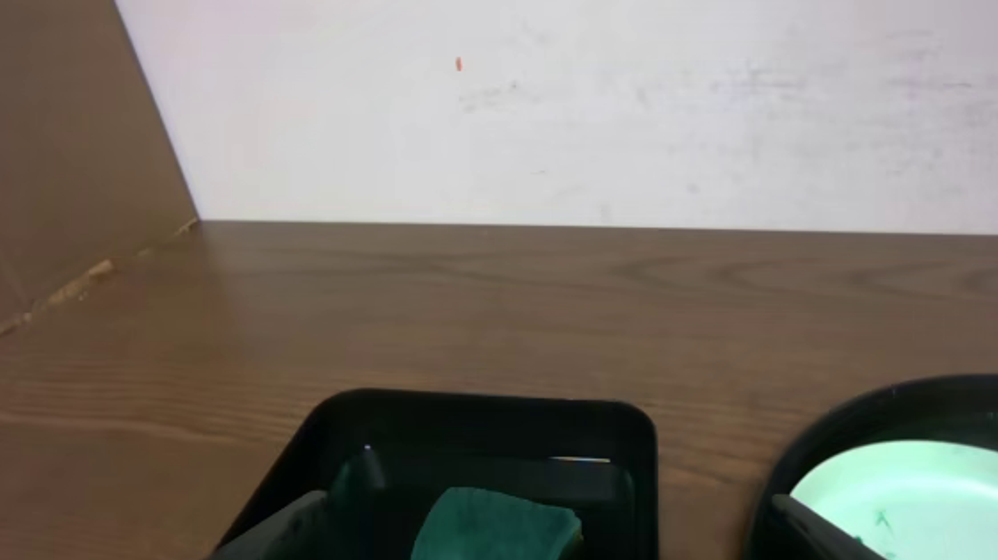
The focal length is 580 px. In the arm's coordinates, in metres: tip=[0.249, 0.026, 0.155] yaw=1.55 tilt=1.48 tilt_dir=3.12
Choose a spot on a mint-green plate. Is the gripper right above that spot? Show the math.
Mint-green plate: at (993, 527)
Going straight down, the gripper lands: below the image
Offset right in the image ≈ 0.208 m
Offset up in the image ≈ 0.117 m
Image right, in the arm's axes = (cos(yaw), sin(yaw)) = (cos(1.55), sin(1.55)) = (0.021, 1.000)
Image up, in the arm's axes = (-sin(yaw), cos(yaw)) = (-1.000, 0.021)
Move = offset right × image right + offset up × image up = 0.208 × (0.021, 1.000) + 0.117 × (-1.000, 0.021) = (-0.113, 0.210) m
Target = tip + move = (0.249, 0.026) + (-0.113, 0.210) = (0.136, 0.236) m
Length of the move = √((-0.113)² + 0.210²) = 0.238 m
Lined up (within 0.02 m)? 0.238 ≥ 0.02, so no
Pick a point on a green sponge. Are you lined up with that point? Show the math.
Green sponge: at (495, 539)
Going straight down, the gripper lands: below the image
Offset right in the image ≈ -0.027 m
Offset up in the image ≈ 0.103 m
Image right, in the arm's axes = (cos(yaw), sin(yaw)) = (cos(1.55), sin(1.55)) = (0.021, 1.000)
Image up, in the arm's axes = (-sin(yaw), cos(yaw)) = (-1.000, 0.021)
Move = offset right × image right + offset up × image up = -0.027 × (0.021, 1.000) + 0.103 × (-1.000, 0.021) = (-0.104, -0.025) m
Target = tip + move = (0.249, 0.026) + (-0.104, -0.025) = (0.145, 0.001) m
Length of the move = √((-0.104)² + (-0.025)²) = 0.107 m
Lined up (within 0.02 m)? 0.107 ≥ 0.02, so no
